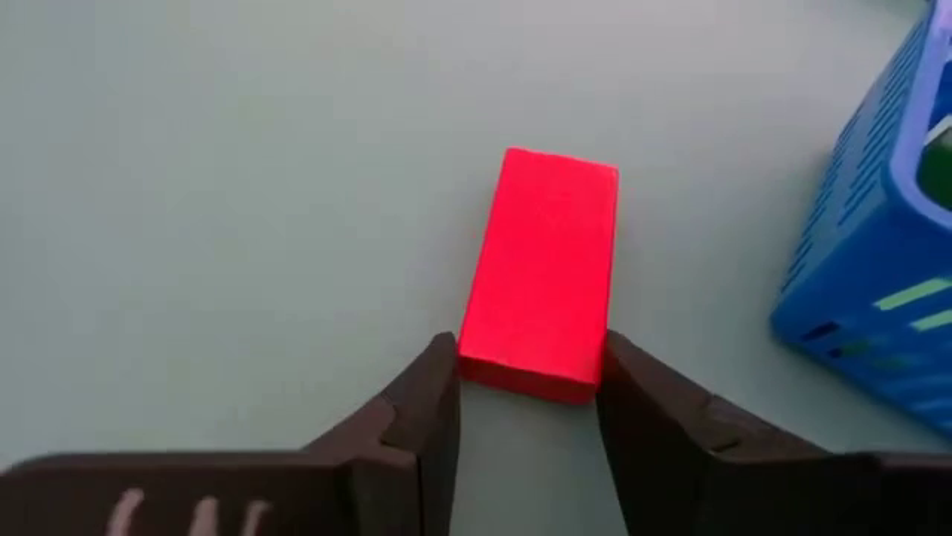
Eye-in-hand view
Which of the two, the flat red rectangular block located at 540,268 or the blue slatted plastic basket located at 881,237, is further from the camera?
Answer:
the flat red rectangular block
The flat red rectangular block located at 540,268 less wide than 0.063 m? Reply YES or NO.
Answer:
YES
